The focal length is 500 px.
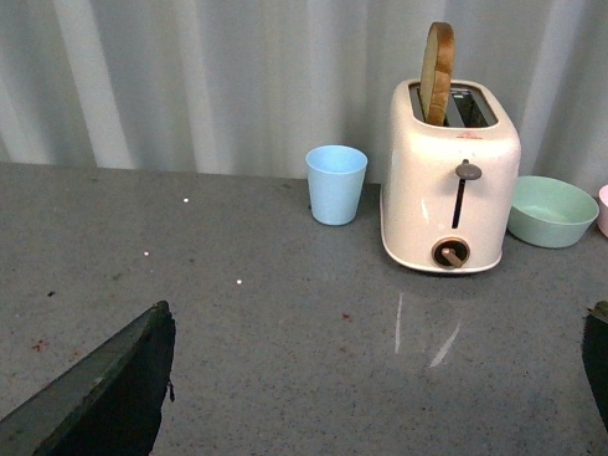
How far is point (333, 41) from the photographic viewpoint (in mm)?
637

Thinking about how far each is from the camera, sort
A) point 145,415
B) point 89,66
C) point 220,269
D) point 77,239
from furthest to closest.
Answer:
1. point 89,66
2. point 77,239
3. point 220,269
4. point 145,415

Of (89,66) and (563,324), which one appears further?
(89,66)

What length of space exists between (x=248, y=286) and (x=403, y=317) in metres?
0.17

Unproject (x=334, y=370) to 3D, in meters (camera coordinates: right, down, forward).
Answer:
(0.027, 0.126, 0.440)

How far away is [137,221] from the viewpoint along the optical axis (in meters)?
0.65

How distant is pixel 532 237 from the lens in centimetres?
59.8

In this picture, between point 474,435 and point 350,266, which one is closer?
point 474,435

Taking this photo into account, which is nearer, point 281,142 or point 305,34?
point 305,34

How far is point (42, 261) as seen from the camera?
0.58 meters

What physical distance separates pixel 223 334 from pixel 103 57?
0.43 metres

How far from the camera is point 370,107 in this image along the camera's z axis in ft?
2.32

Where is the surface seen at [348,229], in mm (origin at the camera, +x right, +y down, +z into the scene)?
(57, 1, 633)

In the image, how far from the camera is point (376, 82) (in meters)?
0.69

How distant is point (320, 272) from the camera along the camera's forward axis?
0.56 m

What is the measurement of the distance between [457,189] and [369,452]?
0.25 m

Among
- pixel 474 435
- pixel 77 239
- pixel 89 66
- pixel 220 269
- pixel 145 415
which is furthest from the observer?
pixel 89 66

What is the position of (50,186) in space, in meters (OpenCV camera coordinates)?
(-0.365, -0.060, 0.731)

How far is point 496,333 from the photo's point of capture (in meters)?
0.48

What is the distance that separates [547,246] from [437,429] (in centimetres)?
31.7

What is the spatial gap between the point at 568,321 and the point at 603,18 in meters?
0.39

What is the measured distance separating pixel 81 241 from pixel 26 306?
0.377 ft

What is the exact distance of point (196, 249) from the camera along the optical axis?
1.960 feet
